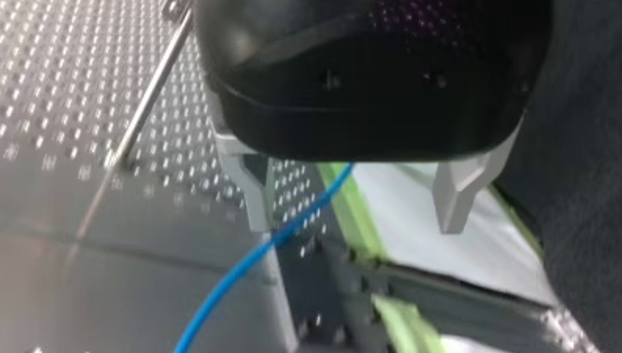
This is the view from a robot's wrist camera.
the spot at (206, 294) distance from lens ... 27.9 cm
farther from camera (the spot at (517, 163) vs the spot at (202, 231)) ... the spot at (517, 163)
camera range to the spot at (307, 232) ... 38.9 cm
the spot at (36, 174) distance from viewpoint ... 27.5 cm
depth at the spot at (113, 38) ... 44.4 cm
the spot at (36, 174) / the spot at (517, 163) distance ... 76.3 cm
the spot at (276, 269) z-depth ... 32.9 cm
